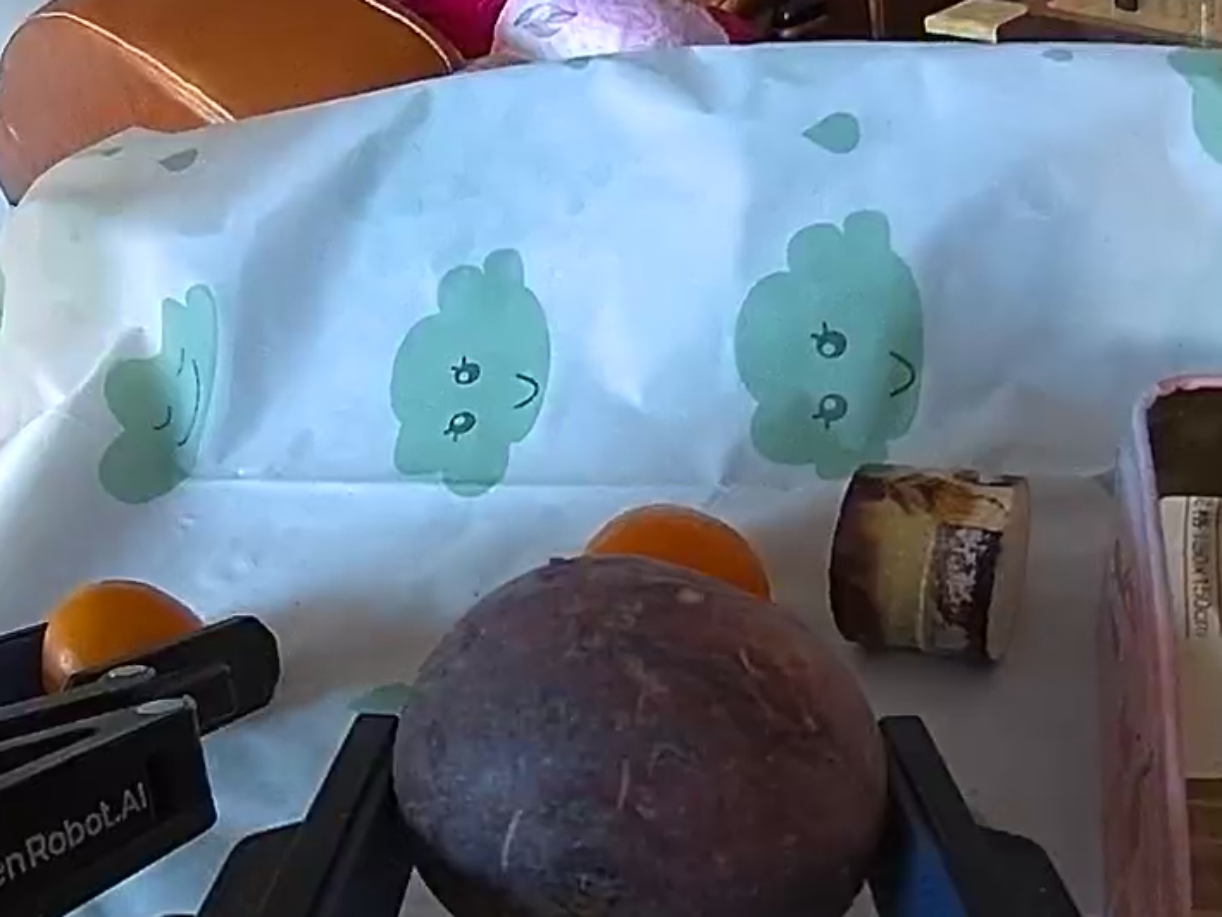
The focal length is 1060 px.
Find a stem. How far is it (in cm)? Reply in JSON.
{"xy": [638, 798], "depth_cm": 8.7}
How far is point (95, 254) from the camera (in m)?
0.301
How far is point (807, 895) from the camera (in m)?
0.090
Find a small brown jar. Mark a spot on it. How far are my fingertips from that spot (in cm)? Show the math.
Where the fingertips would meet: pixel (640, 758), depth ≈ 12.9 cm
Small brown jar: pixel (931, 566), depth ≈ 17.2 cm
Ahead = object depth − fingertip depth = 17.2 − 12.9 = 4.3 cm
Right of the fingertips ≈ 4.9 cm
Down from the fingertips ≈ -2.0 cm
Total distance = √(ahead² + right² + down²) = √(4.3² + 4.9² + (-2.0)²) = 6.8 cm
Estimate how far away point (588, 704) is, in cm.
9.1
